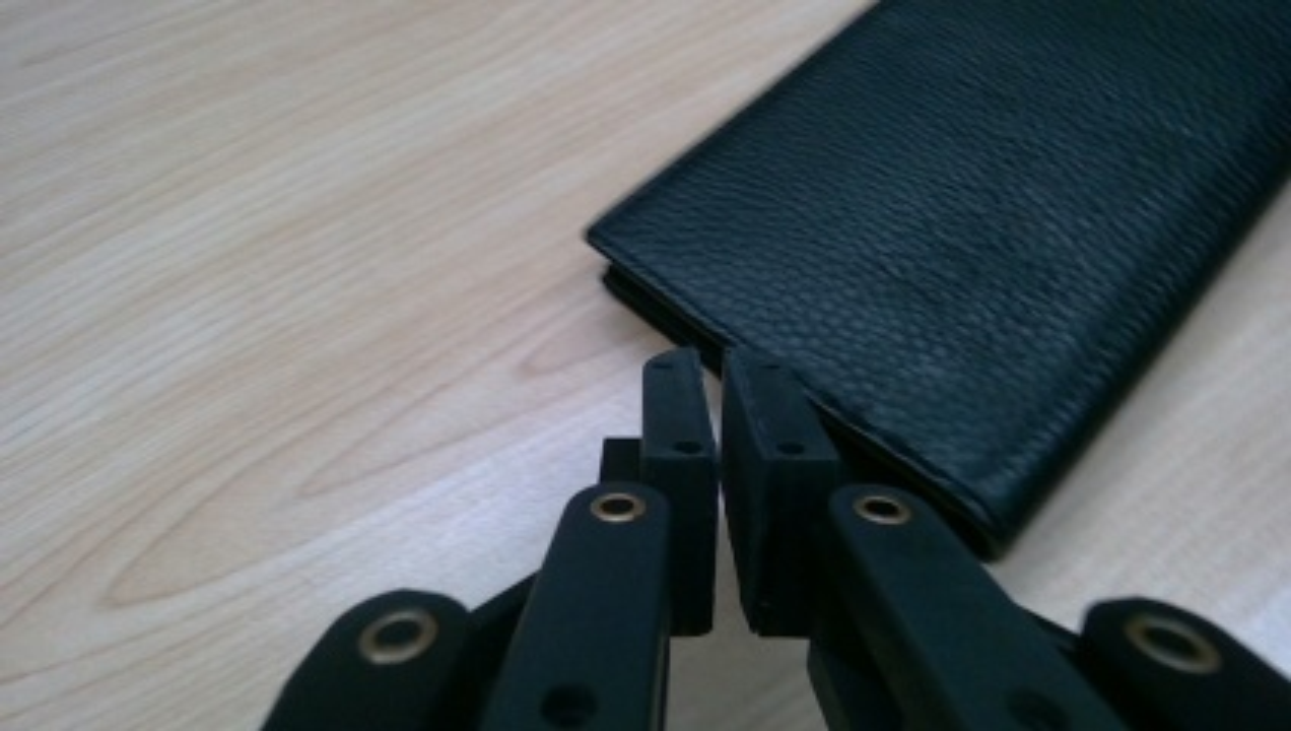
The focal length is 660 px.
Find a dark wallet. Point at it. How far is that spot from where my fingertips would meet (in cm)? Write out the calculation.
Where the fingertips would meet: pixel (705, 403), depth ≈ 11.2 cm
Dark wallet: pixel (951, 223), depth ≈ 11.5 cm
Forward = object depth − fingertip depth = 11.5 − 11.2 = 0.3 cm
Right of the fingertips ≈ 4.3 cm
Down from the fingertips ≈ -3.1 cm
Total distance = √(forward² + right² + down²) = √(0.3² + 4.3² + (-3.1)²) = 5.3 cm
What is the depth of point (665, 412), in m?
0.084
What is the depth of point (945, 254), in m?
0.111
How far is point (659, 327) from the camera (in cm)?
13.8
